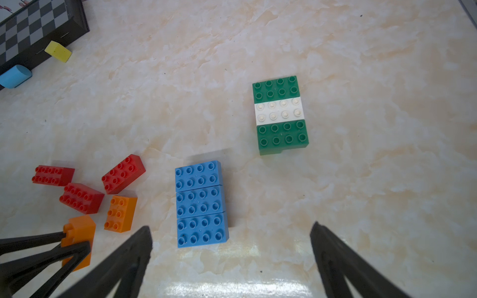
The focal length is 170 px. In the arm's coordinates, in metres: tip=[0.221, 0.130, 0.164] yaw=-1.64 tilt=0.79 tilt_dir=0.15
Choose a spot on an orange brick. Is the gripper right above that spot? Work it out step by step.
Orange brick: pixel (118, 224)
Going straight down, the gripper lands at: (256, 216)
Error right in the picture ~ -0.208 m
Error up in the picture ~ -0.013 m
Picture right, in the arm's axes = (cos(yaw), sin(yaw)) = (cos(-1.64), sin(-1.64)) = (-0.069, -0.998)
Picture up, in the arm's axes = (-sin(yaw), cos(yaw)) = (0.998, -0.069)
Move = error right * picture right + error up * picture up = -0.208 * (-0.069, -0.998) + (-0.013) * (0.998, -0.069) = (0.001, 0.208) m
Target = tip + move = (0.221, 0.130) + (0.001, 0.208) = (0.222, 0.338) m
Distance to move = sqrt(0.001**2 + 0.208**2) = 0.208 m
Lined up (within 0.02 m)? 0.208 >= 0.02, so no
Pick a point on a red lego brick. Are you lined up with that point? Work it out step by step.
Red lego brick: pixel (126, 172)
Going straight down, the gripper lands at: (256, 216)
Error right in the picture ~ -0.213 m
Error up in the picture ~ 0.061 m
Picture right, in the arm's axes = (cos(yaw), sin(yaw)) = (cos(-1.64), sin(-1.64)) = (-0.069, -0.998)
Picture up, in the arm's axes = (-sin(yaw), cos(yaw)) = (0.998, -0.069)
Move = error right * picture right + error up * picture up = -0.213 * (-0.069, -0.998) + 0.061 * (0.998, -0.069) = (0.076, 0.208) m
Target = tip + move = (0.221, 0.130) + (0.076, 0.208) = (0.297, 0.338) m
Distance to move = sqrt(0.076**2 + 0.208**2) = 0.221 m
Lined up (within 0.02 m)? 0.221 >= 0.02, so no
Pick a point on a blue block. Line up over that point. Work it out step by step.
Blue block: pixel (204, 230)
Going straight down, the gripper lands at: (256, 216)
Error right in the picture ~ -0.063 m
Error up in the picture ~ -0.013 m
Picture right, in the arm's axes = (cos(yaw), sin(yaw)) = (cos(-1.64), sin(-1.64)) = (-0.069, -0.998)
Picture up, in the arm's axes = (-sin(yaw), cos(yaw)) = (0.998, -0.069)
Move = error right * picture right + error up * picture up = -0.063 * (-0.069, -0.998) + (-0.013) * (0.998, -0.069) = (-0.009, 0.064) m
Target = tip + move = (0.221, 0.130) + (-0.009, 0.064) = (0.212, 0.194) m
Distance to move = sqrt((-0.009)**2 + 0.064**2) = 0.065 m
Lined up already (within 0.02 m)? 0.065 >= 0.02, so no
